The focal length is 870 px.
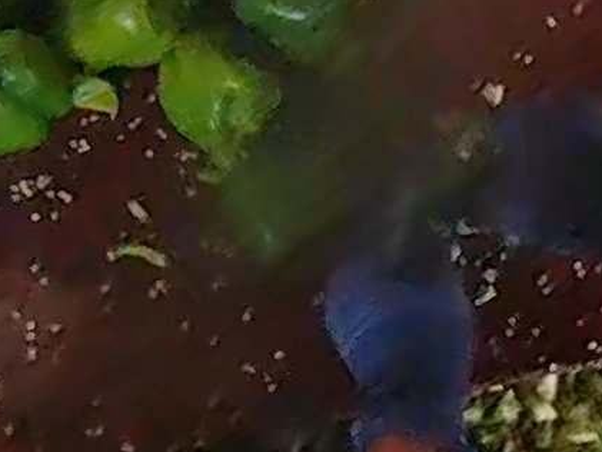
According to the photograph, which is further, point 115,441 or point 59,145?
point 59,145

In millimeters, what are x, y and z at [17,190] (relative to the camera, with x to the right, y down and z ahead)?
(-177, -22, 546)

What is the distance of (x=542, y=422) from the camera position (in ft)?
2.670

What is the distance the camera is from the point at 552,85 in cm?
57.2

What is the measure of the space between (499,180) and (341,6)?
0.149 metres

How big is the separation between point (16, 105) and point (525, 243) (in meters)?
0.317

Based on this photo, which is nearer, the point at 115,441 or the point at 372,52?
the point at 115,441

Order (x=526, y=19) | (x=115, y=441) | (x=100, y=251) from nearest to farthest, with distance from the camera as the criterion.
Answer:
(x=115, y=441) → (x=100, y=251) → (x=526, y=19)

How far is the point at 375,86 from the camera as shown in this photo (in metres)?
0.550

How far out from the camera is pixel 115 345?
1.663 feet

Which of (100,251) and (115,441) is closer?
(115,441)

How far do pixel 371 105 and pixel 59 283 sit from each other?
0.219 m

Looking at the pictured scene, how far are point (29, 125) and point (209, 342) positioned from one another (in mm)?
173

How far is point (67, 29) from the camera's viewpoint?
546 millimetres

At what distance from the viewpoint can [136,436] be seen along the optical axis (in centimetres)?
48.5

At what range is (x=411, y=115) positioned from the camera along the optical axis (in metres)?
0.549

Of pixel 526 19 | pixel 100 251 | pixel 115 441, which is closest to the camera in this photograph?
pixel 115 441

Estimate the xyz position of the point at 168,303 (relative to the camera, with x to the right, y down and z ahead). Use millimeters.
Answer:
(-79, 47, 517)

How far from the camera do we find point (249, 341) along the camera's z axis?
0.507 m

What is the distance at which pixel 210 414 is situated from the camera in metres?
0.491

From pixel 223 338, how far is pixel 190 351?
2.1 centimetres

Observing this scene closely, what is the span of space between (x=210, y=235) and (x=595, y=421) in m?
0.473

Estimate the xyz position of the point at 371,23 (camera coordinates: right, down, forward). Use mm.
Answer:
(45, -130, 564)
